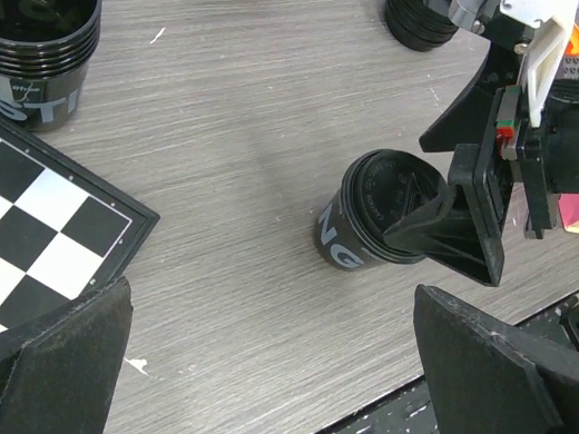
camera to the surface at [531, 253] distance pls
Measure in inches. About 21.0 in.
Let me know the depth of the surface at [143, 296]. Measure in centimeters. About 35.8 cm.
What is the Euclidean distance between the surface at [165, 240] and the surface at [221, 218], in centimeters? About 5.1 cm.
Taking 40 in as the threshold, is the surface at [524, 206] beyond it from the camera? No.
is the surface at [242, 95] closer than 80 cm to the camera Yes.
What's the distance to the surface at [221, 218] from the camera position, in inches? About 15.9 in.
